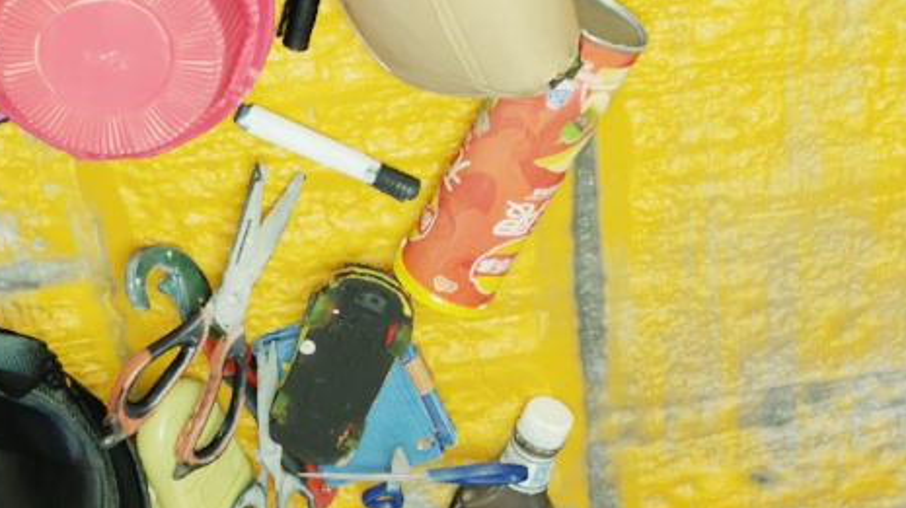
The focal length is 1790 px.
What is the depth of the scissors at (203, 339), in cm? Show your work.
Opposite edges: (262, 167), (175, 478)
True span parallel to the image plane ≈ 21.0 cm
Apparent span = sqrt((262 - 175)^2 + (478 - 167)^2) = 323 px
Depth = focal length * true span / apparent span = 1790 * 21.0 / 323 = 116.4 cm
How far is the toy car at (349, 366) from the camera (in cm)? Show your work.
Opposite edges: (386, 271), (287, 459)
True span parallel to the image plane ≈ 14.2 cm
Apparent span = sqrt((386 - 287)^2 + (459 - 271)^2) = 212 px
Depth = focal length * true span / apparent span = 1790 * 14.2 / 212 = 119.9 cm
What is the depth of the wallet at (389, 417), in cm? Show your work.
Opposite edges: (256, 386), (451, 418)
True span parallel to the image plane ≈ 13.9 cm
Apparent span = sqrt((451 - 256)^2 + (418 - 386)^2) = 198 px
Depth = focal length * true span / apparent span = 1790 * 13.9 / 198 = 125.7 cm
